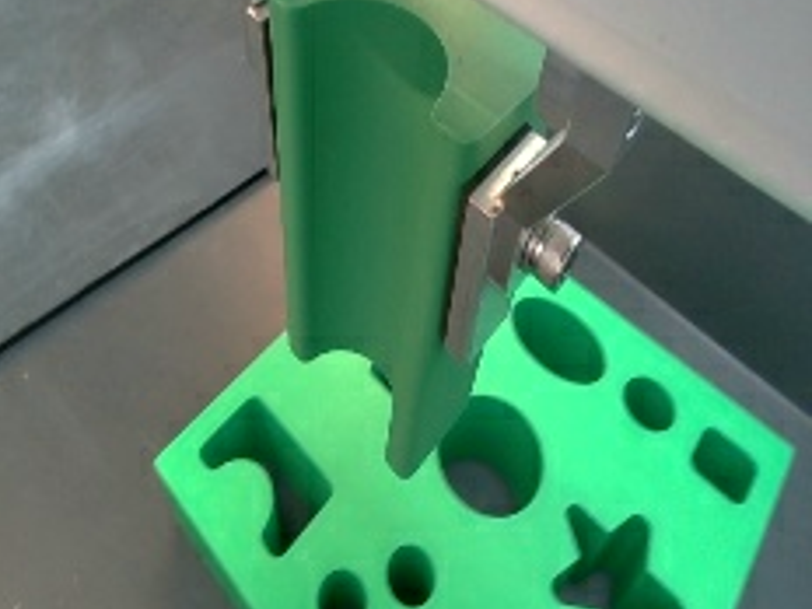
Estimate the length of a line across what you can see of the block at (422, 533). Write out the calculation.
Actual span ~ 26.8 cm
Endpoints: (190, 533), (761, 533)
Span in pixels = 761 - 190 = 571 px
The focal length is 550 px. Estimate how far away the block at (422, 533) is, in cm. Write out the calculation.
Depth = focal length * actual span / span in pixels = 550 * 26.8 / 571 = 25.8 cm
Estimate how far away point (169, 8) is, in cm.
42.1
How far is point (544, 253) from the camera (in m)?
0.113
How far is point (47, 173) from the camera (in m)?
0.378
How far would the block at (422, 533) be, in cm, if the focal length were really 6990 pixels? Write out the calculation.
Depth = focal length * actual span / span in pixels = 6990 * 26.8 / 571 = 328.1 cm
